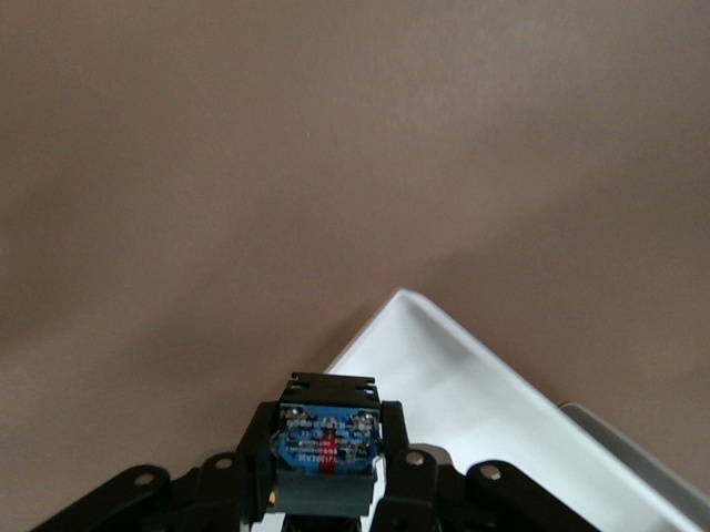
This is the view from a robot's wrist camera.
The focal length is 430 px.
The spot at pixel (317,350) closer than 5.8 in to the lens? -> nope
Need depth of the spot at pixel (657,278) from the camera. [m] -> about 0.311 m
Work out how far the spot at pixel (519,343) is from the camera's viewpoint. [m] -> about 0.312 m
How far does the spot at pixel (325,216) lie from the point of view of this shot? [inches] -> about 11.6 in
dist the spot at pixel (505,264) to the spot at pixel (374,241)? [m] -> about 0.095 m
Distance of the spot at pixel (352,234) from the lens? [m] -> about 0.296 m
